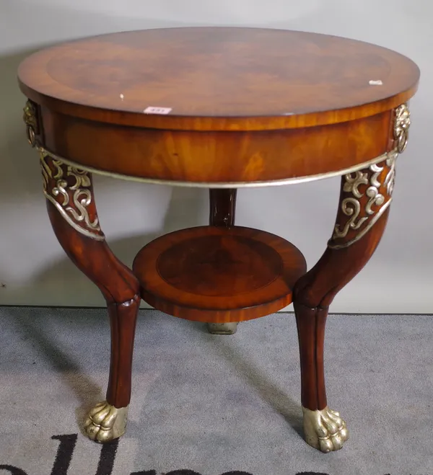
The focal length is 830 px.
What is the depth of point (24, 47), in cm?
193.9
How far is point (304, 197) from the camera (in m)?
2.123
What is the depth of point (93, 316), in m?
2.232
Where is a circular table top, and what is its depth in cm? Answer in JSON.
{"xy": [218, 79], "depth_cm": 145.7}
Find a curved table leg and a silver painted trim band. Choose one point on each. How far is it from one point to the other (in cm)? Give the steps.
Curved table leg: at (328, 282), depth ≈ 160.3 cm
Silver painted trim band: at (218, 185), depth ≈ 136.0 cm
Difference across the image ≈ 27.3 cm
Depth difference = 160.3 - 136.0 = 24.3 cm
Straight-line distance = sqrt(difference across the image^2 + depth difference^2) = sqrt(27.3^2 + 24.3^2) = 36.5 cm
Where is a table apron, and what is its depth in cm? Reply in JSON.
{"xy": [216, 150], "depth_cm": 132.6}
